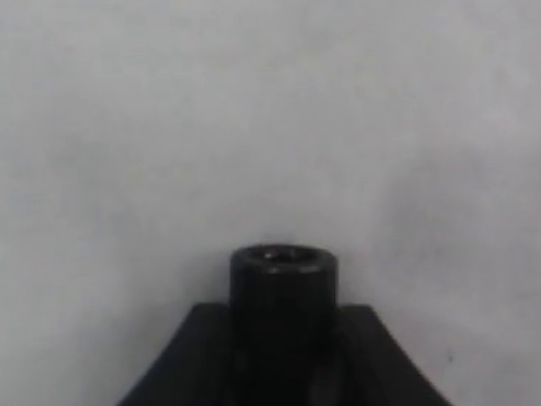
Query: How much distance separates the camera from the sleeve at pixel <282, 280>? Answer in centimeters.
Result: Around 10.6 centimeters.
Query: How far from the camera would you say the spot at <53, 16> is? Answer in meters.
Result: Maybe 0.116 meters.
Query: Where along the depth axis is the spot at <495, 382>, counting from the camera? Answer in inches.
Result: Roughly 5.1 inches.
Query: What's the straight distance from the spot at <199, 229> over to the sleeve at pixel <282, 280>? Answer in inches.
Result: 0.9 inches
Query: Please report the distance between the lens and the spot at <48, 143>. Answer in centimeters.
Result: Depth: 11.9 centimeters.
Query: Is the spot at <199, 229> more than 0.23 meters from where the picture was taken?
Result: No
